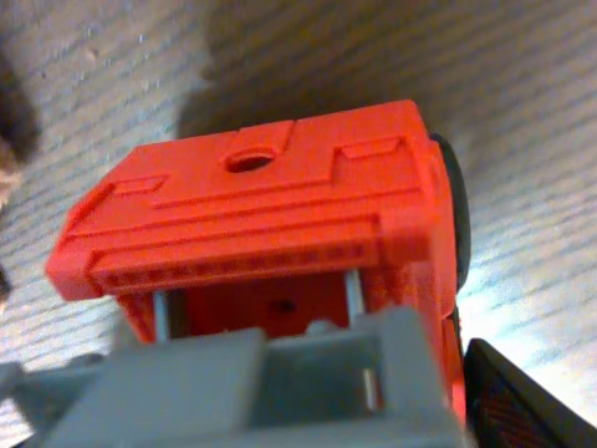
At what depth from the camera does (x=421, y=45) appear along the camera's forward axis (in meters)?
0.080

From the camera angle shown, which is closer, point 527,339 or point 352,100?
point 352,100

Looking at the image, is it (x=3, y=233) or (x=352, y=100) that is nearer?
(x=352, y=100)

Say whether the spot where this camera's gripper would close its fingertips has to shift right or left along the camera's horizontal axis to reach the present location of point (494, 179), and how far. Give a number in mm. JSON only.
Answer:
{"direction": "right", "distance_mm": 40}

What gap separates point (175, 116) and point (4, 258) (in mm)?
73

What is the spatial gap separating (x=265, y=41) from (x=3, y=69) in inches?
2.32

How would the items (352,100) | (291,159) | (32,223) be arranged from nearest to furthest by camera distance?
(291,159) < (352,100) < (32,223)

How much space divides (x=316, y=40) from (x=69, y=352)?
12.9cm

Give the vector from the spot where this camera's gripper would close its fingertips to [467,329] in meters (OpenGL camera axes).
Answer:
(0.044, 0.003, -0.023)

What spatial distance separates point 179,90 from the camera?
9.1 cm

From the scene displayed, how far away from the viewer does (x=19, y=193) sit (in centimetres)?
11.0

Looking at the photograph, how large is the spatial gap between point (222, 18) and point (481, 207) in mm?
73

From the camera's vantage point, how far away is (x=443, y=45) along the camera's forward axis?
79 millimetres

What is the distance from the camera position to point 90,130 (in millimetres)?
98

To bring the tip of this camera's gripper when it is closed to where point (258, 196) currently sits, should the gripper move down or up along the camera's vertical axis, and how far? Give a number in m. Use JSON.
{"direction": "up", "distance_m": 0.039}

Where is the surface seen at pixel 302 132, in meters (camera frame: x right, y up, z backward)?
(0.001, 0.017, -0.077)

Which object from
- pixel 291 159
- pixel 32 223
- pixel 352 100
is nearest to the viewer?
pixel 291 159

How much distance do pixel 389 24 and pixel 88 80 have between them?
0.066 m

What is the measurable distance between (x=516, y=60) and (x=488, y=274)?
0.181ft

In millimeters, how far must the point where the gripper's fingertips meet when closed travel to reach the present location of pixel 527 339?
66

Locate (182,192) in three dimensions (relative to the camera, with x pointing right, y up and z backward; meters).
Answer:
(-0.018, 0.005, -0.065)

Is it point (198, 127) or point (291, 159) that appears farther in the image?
point (198, 127)

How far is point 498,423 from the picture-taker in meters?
0.067

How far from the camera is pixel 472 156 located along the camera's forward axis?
90mm

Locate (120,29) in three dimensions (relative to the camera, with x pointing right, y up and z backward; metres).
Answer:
(-0.037, 0.040, -0.086)

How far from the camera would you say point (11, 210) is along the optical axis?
11.3cm

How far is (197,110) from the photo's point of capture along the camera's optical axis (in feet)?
0.304
